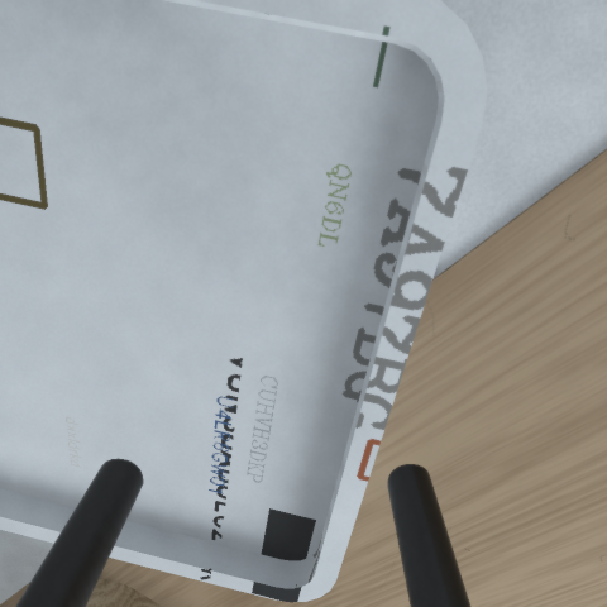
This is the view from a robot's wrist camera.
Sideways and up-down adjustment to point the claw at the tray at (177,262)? Left: 2.5 cm, then up: 4.0 cm.
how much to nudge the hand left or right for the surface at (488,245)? Right: 5.3 cm.
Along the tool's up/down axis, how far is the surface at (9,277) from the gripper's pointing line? Up: 3.3 cm.
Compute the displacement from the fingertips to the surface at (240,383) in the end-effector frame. Left: 1.1 cm, then up: 0.2 cm, then forward: 3.4 cm.
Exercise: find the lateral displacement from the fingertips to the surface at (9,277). Left: 7.7 cm.
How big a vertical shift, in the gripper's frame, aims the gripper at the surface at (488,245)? Up: 4.7 cm.
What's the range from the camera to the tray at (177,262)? Approx. 11.7 cm.
